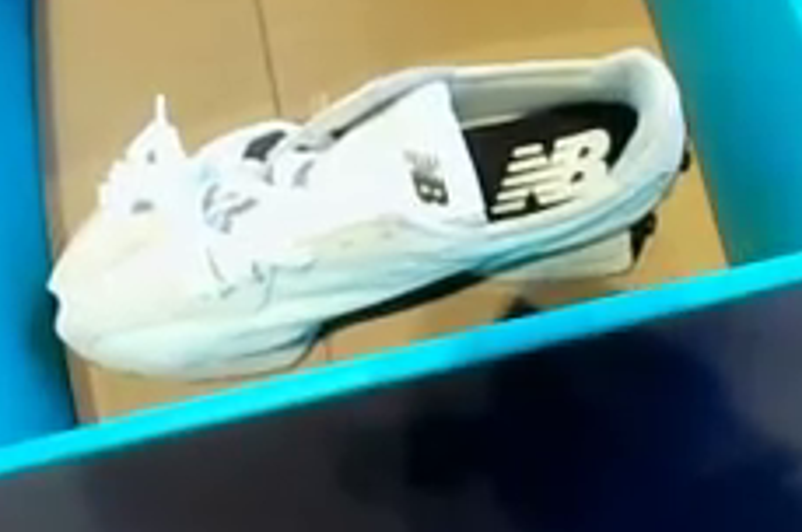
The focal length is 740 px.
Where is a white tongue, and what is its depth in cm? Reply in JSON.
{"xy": [404, 162], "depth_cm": 25.6}
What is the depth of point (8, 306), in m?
0.311
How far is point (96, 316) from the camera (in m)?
0.297
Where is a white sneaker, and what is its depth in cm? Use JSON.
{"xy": [218, 257], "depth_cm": 27.3}
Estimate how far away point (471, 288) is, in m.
0.365
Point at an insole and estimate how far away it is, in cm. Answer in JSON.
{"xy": [544, 155], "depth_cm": 32.2}
